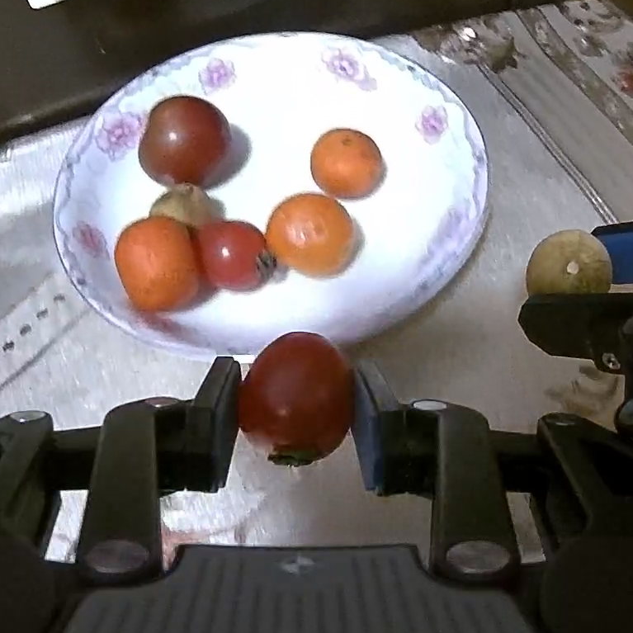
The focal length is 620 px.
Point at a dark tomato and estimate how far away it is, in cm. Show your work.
Pixel: (297, 394)
Endpoints: (253, 444), (342, 355)
Span in the image = √((342 - 253)² + (444 - 355)²) = 126 px
Actual span ≈ 3.0 cm
Depth = focal length · actual span / span in the image = 620 · 3.0 / 126 = 14.8 cm
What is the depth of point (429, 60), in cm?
32.6
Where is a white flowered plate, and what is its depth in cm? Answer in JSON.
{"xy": [283, 88], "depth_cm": 30.3}
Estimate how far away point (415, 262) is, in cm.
23.2
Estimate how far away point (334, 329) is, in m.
0.208
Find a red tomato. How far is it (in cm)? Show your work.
Pixel: (238, 259)
Endpoints: (199, 255), (272, 255)
Span in the image = 272 - 199 = 73 px
Actual span ≈ 2.7 cm
Depth = focal length · actual span / span in the image = 620 · 2.7 / 73 = 22.9 cm
